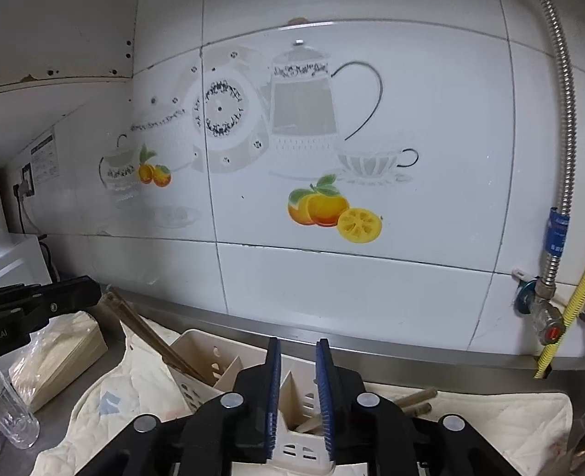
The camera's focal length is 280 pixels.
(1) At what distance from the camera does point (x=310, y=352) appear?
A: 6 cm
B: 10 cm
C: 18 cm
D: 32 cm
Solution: D
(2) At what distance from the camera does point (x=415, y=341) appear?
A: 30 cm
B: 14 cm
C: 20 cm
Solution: A
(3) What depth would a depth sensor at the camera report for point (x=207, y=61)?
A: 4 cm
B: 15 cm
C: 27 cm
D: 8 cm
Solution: C
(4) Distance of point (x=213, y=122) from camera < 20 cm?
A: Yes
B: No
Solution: B
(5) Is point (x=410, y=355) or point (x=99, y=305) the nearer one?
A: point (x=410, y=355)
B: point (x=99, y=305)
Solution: A
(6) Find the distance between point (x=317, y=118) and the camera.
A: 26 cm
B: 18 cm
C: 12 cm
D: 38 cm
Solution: A
